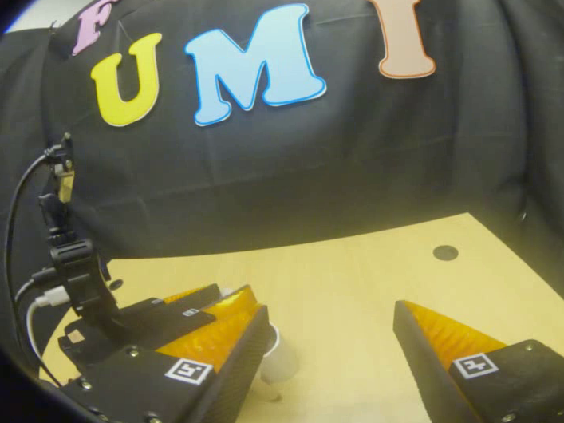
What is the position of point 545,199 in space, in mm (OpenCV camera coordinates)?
(676, -26, 401)

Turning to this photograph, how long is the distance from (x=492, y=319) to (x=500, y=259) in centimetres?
16.4

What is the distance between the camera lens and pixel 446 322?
9.9 cm

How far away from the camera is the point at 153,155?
2.257 feet

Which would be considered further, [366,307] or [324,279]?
[324,279]

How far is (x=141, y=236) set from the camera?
80.0 centimetres

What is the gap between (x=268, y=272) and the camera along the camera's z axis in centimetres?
53.3

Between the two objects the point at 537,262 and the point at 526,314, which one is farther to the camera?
the point at 537,262

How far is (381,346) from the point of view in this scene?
292 millimetres

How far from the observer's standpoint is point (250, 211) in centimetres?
68.5

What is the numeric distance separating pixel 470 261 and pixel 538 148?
0.419m

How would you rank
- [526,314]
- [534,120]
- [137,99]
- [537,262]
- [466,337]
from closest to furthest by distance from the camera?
1. [466,337]
2. [526,314]
3. [534,120]
4. [537,262]
5. [137,99]

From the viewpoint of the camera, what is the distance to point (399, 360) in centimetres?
26.0

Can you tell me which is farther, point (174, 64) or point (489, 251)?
point (174, 64)

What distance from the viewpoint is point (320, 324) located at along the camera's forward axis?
1.204ft

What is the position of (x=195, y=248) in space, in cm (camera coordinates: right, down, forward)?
(-27.5, 13.2, 77.3)

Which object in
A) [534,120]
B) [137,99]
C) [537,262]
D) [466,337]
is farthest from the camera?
[137,99]

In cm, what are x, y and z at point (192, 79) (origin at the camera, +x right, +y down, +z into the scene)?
(-26.4, -39.7, 58.7)

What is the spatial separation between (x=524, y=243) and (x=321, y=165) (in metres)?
0.674

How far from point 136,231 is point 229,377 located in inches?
34.25

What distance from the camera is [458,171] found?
1.775 ft

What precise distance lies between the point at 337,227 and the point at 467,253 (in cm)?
34.0

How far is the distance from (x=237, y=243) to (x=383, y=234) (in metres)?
0.404
